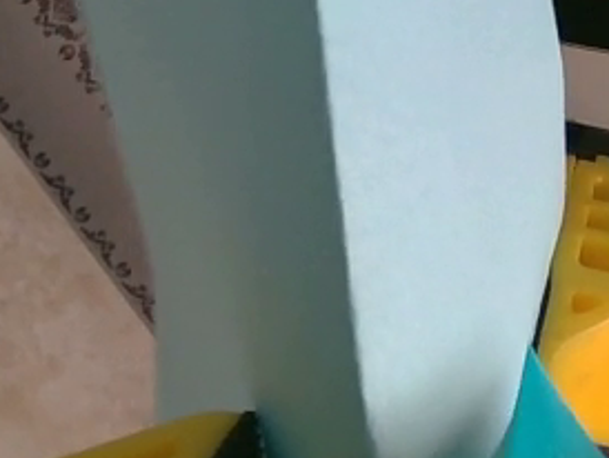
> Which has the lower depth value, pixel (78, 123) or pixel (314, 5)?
Pixel (314, 5).
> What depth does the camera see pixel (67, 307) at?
66.0 cm.
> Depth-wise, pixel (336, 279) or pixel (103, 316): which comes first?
Pixel (336, 279).
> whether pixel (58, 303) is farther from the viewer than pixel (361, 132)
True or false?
True.
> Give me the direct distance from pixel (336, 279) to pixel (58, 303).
59.9 cm.
